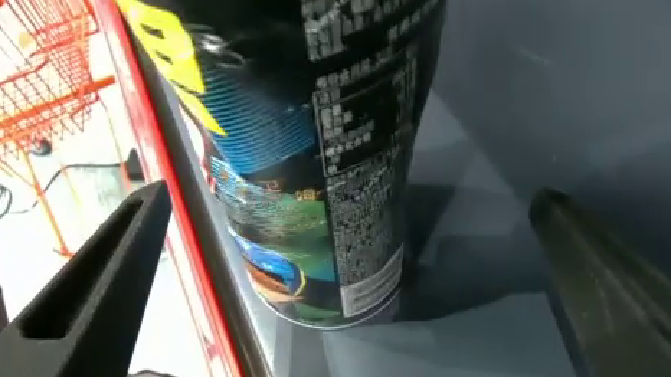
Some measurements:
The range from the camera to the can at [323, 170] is 10 cm.
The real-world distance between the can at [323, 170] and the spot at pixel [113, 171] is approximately 142 cm.
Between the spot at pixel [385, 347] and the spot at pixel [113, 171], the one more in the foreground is the spot at pixel [385, 347].
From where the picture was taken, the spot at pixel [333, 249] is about 12 cm away.
